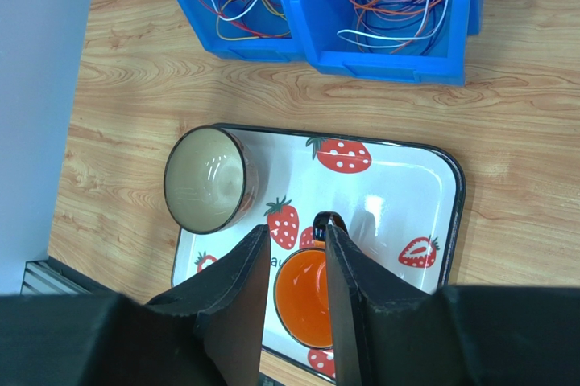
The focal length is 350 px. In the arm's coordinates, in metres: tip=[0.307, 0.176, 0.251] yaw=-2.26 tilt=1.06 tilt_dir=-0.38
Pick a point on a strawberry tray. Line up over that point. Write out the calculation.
Strawberry tray: pixel (410, 201)
Going straight down, the gripper lands at: (408, 228)
Gap right in the picture ~ 0.003 m
Gap up in the picture ~ 0.027 m
Picture right, in the arm's axes = (cos(yaw), sin(yaw)) = (cos(-2.26), sin(-2.26)) = (-0.636, -0.772)
Picture up, in the arm's axes = (-sin(yaw), cos(yaw)) = (0.772, -0.636)
Move = gap right * picture right + gap up * picture up = 0.003 * (-0.636, -0.772) + 0.027 * (0.772, -0.636) = (0.019, -0.019) m
Goal = tip + move = (0.307, 0.176) + (0.019, -0.019) = (0.326, 0.157) m
Length of the move = sqrt(0.019**2 + (-0.019)**2) = 0.027 m
Already lined up (within 0.02 m)? 0.027 >= 0.02, so no
